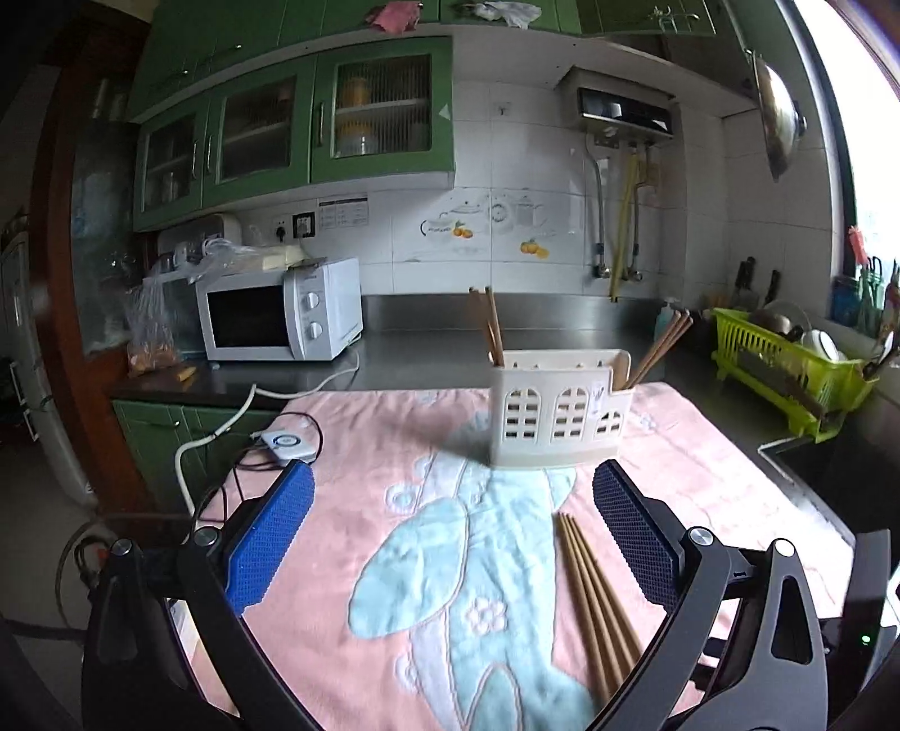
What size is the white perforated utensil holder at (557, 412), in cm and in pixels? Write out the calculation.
Physical span ≈ 15.7 cm
Edges: (561, 350), (562, 466)
Span in pixels = √((562 - 561)² + (466 - 350)²) = 116 px
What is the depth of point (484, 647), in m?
0.211
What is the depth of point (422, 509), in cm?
37.3
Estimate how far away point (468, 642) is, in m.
0.216
